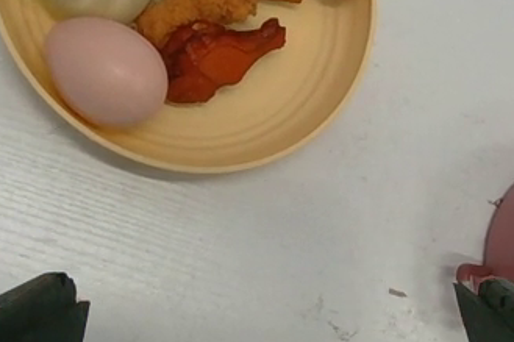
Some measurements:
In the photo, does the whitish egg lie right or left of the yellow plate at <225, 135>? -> Left
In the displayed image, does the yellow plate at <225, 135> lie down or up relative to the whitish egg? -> Down
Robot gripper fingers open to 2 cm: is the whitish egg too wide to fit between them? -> Yep
